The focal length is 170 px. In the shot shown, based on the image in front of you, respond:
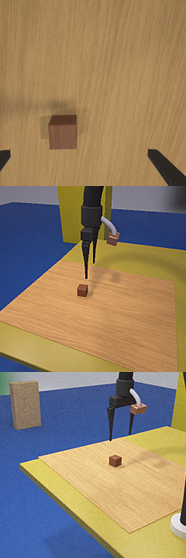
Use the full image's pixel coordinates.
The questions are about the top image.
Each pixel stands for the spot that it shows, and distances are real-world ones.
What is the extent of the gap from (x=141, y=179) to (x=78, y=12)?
26.5cm

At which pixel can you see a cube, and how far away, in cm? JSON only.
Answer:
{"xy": [63, 132], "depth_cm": 21.1}

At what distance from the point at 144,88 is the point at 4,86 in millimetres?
194

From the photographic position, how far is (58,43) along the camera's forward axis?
0.220m

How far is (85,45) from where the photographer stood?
223 millimetres

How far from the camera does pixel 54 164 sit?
26.0cm

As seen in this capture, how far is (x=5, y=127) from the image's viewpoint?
24.1 centimetres

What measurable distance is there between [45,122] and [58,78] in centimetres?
6.7

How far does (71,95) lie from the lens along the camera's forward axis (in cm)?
23.7

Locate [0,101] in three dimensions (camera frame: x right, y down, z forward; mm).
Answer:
(-130, 12, 231)

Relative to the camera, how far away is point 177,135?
10.32 inches

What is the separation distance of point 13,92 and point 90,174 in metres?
0.171

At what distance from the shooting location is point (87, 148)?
257mm

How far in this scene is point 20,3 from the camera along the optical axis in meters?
0.205

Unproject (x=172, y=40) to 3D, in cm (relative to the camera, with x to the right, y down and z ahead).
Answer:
(10.4, -6.8, 23.0)

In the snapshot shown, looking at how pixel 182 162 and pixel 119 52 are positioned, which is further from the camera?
pixel 182 162

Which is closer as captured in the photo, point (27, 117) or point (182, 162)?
point (27, 117)
